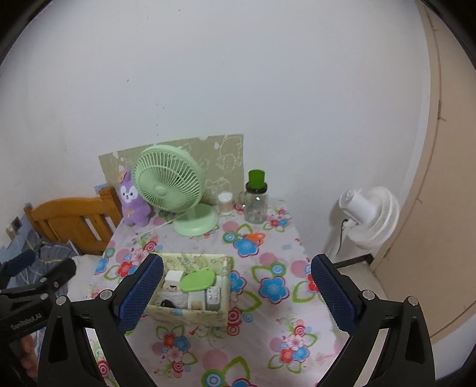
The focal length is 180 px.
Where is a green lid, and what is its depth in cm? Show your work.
Location: (256, 175)
Endpoints: (256, 169), (256, 189)
Size in pixels = 189 - 169 = 20 px
Actual size: about 6.2 cm
Depth = focal length * actual size / size in pixels = 180 * 6.2 / 20 = 55.8 cm
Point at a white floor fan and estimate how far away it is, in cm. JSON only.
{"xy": [372, 210], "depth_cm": 60.7}
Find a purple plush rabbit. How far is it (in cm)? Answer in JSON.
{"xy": [136, 210], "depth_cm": 62.3}
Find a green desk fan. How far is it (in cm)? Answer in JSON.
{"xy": [169, 179], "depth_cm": 43.4}
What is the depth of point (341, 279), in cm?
7.7
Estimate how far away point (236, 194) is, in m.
0.746
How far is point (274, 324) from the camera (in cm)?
35.6
